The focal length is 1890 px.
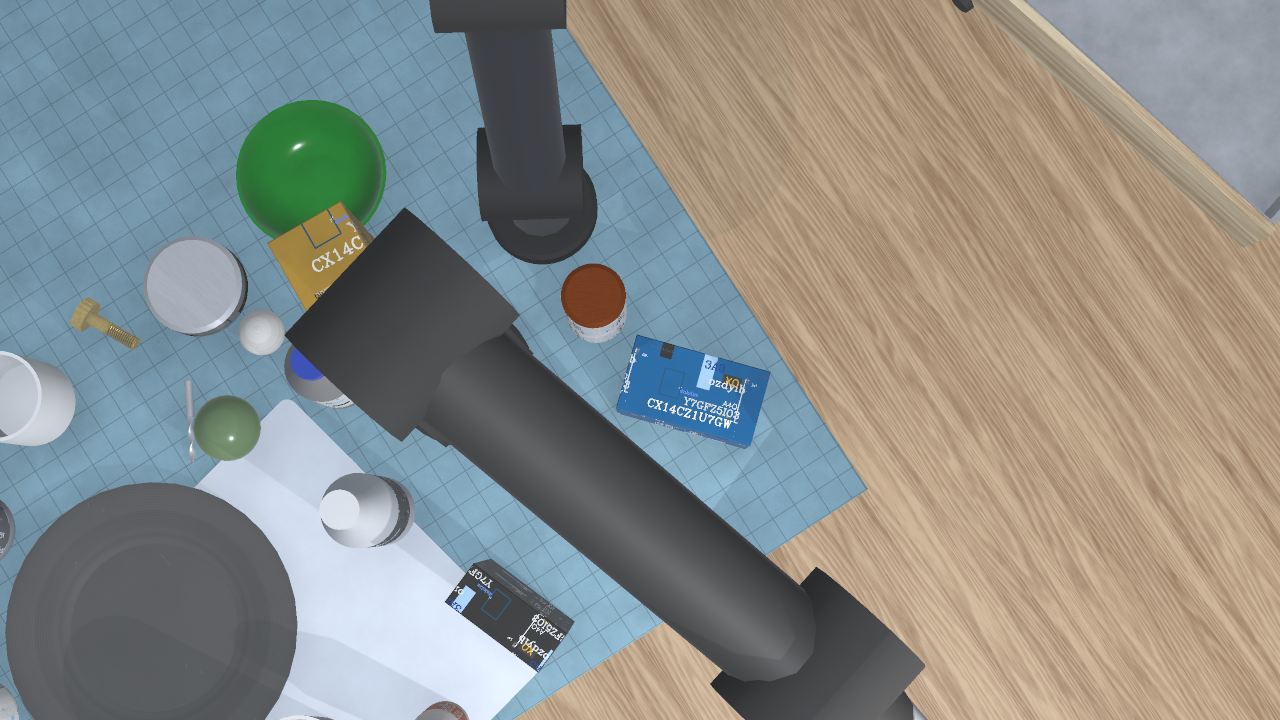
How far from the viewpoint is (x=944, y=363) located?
2.33 m

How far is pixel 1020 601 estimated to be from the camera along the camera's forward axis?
7.554 feet

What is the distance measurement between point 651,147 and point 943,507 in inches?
22.49

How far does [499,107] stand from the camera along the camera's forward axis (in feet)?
4.26

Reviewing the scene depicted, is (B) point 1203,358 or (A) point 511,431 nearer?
(A) point 511,431

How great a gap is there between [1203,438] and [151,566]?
51.56 inches

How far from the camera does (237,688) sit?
5.326 feet

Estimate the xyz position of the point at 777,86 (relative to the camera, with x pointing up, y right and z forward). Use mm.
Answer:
(341, 171, 2356)

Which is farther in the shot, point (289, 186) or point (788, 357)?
point (788, 357)

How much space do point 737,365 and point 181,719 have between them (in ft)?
1.86

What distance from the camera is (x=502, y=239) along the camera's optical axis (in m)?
1.63

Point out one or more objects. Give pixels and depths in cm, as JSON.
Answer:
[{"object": "box", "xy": [692, 392], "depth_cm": 157.7}, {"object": "ball", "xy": [227, 428], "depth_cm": 159.6}]

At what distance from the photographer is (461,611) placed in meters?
1.46

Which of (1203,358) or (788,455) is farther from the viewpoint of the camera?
(1203,358)

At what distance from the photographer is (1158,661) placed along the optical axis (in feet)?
7.54

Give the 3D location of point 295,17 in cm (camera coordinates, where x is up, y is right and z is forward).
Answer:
(30.5, -30.7, 168.5)

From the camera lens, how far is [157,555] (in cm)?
163.9

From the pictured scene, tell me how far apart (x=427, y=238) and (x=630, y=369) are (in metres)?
0.53
